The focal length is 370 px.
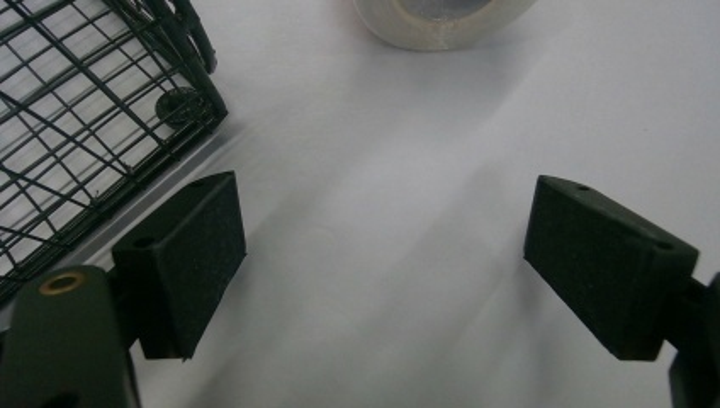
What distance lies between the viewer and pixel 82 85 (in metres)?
0.128

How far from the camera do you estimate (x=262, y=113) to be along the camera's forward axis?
0.428 ft

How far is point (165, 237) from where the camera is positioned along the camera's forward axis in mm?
68

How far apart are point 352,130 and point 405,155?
2.0 centimetres

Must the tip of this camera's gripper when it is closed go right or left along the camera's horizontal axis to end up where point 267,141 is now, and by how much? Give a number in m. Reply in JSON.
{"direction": "left", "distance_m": 0.042}

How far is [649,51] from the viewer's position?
0.449ft

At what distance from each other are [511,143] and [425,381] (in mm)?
83

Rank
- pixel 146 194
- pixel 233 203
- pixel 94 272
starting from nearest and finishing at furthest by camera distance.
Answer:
pixel 94 272
pixel 233 203
pixel 146 194

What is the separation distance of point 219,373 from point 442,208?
0.276 feet

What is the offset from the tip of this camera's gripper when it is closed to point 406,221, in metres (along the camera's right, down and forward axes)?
(0.005, -0.001, 0.007)

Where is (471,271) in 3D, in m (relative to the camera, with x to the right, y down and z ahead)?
(0.036, 0.021, 0.115)

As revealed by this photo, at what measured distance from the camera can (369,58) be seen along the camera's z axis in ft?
0.444

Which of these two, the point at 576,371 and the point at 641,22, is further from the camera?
the point at 641,22

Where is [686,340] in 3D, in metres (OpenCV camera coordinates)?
(0.058, 0.024, 0.064)

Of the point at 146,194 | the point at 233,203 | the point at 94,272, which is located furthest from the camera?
the point at 146,194

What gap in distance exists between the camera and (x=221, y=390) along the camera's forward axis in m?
0.105

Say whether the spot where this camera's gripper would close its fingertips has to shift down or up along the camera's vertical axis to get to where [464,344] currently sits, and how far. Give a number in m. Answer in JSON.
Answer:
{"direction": "down", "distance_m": 0.036}

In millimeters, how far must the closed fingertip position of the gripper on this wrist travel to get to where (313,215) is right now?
26

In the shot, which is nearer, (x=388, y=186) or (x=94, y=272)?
(x=94, y=272)

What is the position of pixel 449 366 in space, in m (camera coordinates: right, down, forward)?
(0.027, 0.048, 0.108)

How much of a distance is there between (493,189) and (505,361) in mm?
53

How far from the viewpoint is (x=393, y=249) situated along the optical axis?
0.384ft

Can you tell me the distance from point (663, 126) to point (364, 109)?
0.106 m

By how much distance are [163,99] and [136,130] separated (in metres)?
0.014

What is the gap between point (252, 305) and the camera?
0.111m

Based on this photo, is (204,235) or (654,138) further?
(654,138)

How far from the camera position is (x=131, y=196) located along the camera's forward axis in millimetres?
122
